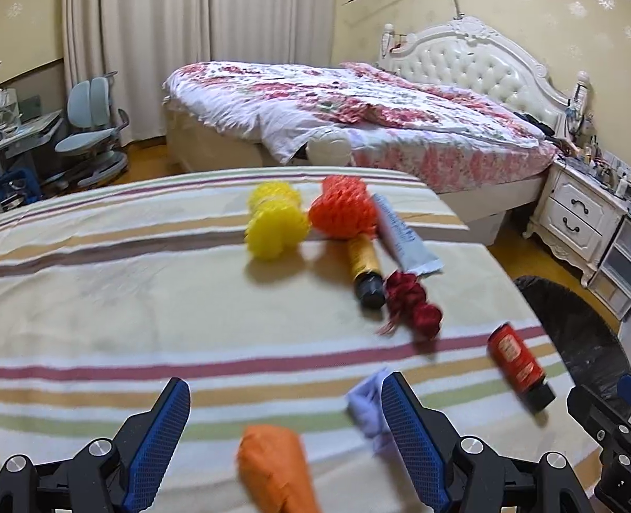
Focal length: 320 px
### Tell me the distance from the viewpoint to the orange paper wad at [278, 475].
Close to 11.9 cm.

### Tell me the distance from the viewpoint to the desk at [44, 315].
Close to 19.5 cm.

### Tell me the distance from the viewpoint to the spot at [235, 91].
Close to 104.6 cm.

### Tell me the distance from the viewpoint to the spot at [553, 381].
Close to 19.6 cm.

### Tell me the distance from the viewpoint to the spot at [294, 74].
Close to 190.9 cm.

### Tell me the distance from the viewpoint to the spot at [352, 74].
Close to 220.0 cm.

